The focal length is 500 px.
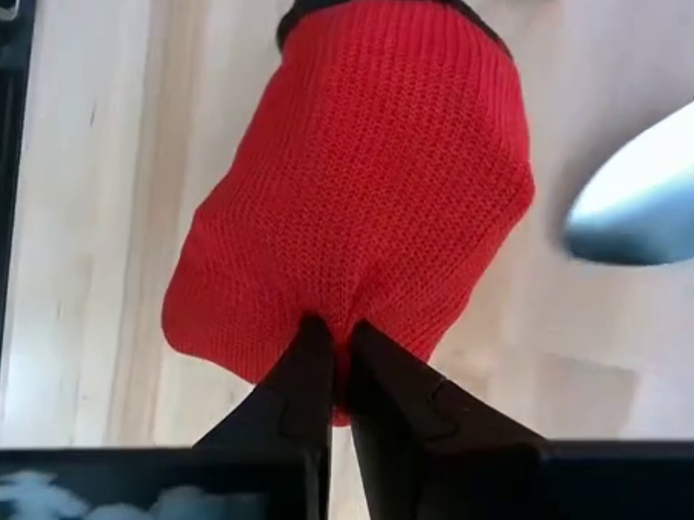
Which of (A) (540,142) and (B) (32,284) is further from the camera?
(B) (32,284)

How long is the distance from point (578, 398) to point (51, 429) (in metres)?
0.233

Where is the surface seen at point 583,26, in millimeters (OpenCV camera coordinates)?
(77, -77, 170)

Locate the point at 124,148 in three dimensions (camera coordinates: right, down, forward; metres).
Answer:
(-0.100, -0.050, 0.213)

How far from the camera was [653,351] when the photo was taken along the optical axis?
0.168 metres

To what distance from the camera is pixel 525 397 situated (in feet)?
0.583

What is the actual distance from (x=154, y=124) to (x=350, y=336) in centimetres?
15.8

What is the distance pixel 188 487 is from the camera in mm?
32

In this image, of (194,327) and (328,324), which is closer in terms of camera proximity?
(328,324)

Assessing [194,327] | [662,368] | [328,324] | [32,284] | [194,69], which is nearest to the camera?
[328,324]

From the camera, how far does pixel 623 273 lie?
16.9 centimetres

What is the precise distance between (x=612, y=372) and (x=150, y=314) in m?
0.180

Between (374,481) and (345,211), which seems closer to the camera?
(374,481)

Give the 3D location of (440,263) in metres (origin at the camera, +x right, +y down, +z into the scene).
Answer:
(0.022, 0.001, 0.120)

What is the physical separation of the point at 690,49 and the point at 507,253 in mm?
82

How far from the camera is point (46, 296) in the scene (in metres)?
0.226

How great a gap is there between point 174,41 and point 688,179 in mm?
197

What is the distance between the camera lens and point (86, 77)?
217 mm

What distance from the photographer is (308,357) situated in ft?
0.276

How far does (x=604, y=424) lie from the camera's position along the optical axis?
0.172 meters

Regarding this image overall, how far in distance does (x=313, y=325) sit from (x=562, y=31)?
5.42 inches

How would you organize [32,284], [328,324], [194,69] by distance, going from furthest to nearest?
[32,284], [194,69], [328,324]

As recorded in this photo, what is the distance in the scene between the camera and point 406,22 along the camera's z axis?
11.8 cm
